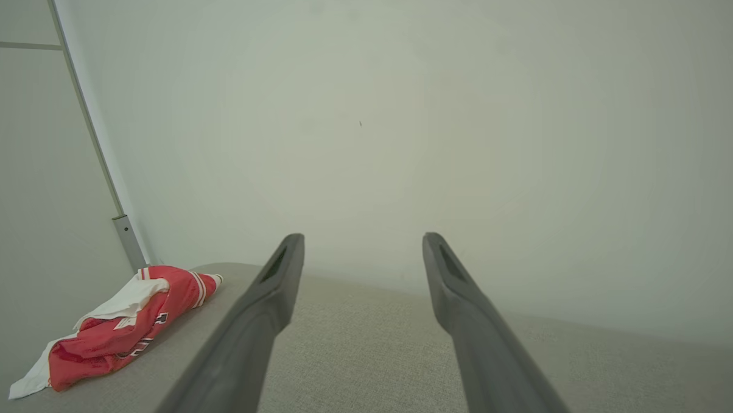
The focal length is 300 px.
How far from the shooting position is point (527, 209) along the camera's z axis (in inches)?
18.30

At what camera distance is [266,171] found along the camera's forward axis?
681 millimetres

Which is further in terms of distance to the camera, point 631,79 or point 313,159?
point 313,159

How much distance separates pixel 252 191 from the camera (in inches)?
28.36

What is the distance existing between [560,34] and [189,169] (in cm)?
84.6

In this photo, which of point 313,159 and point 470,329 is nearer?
point 470,329

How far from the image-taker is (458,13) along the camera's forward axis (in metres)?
0.428

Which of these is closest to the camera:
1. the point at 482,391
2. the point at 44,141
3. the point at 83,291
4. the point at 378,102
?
the point at 482,391

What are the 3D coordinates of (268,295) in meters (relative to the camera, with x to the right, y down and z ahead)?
(-0.028, 0.025, 0.085)

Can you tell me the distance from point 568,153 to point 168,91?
2.861 ft

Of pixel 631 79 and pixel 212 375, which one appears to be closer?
pixel 212 375

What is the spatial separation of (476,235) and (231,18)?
635 millimetres

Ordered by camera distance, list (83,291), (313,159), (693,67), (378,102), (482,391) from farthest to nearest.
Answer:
1. (83,291)
2. (313,159)
3. (378,102)
4. (693,67)
5. (482,391)

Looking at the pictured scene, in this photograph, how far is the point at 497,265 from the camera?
0.512m

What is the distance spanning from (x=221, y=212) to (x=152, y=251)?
44.0 centimetres

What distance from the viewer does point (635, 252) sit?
41.5 cm

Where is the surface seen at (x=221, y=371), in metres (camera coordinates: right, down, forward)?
(-0.031, 0.035, 0.063)

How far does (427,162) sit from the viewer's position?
0.515 meters

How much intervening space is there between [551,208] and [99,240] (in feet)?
3.992

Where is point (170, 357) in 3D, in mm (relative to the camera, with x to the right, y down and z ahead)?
(-221, 171, 334)

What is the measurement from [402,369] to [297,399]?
100mm

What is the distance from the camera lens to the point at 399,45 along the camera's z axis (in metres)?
0.478

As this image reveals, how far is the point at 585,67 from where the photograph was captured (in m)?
0.383
